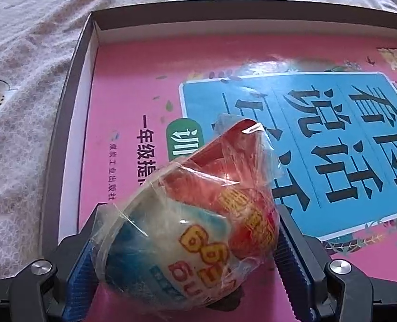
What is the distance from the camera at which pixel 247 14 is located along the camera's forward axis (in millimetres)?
204

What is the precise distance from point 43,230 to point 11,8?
0.265 meters

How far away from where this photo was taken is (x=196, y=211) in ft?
0.271

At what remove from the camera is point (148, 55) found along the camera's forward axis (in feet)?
0.638

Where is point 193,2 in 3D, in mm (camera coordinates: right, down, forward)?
(-4, -117, 192)

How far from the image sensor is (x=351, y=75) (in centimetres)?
19.4

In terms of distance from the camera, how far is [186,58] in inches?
7.64

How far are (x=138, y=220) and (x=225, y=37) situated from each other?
0.170m

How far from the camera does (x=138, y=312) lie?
0.108 m

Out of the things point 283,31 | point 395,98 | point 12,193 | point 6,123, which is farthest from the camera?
point 283,31

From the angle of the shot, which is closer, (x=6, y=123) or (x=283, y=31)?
(x=6, y=123)

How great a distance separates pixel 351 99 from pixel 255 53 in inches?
3.02

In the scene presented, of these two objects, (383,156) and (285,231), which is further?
(383,156)

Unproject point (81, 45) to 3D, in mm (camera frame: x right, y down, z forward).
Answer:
(-74, -71, 163)

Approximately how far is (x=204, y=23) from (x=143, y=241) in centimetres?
17.7

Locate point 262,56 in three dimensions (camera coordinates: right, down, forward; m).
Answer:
(0.047, -0.075, 0.198)

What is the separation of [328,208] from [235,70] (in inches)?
4.29

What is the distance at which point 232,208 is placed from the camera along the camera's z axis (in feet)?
0.276

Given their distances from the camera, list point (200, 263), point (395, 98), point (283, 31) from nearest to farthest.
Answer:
point (200, 263)
point (395, 98)
point (283, 31)

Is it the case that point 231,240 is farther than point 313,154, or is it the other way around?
point 313,154

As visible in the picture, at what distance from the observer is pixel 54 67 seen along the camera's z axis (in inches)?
7.31

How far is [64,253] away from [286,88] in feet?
0.526

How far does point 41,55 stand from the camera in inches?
7.50
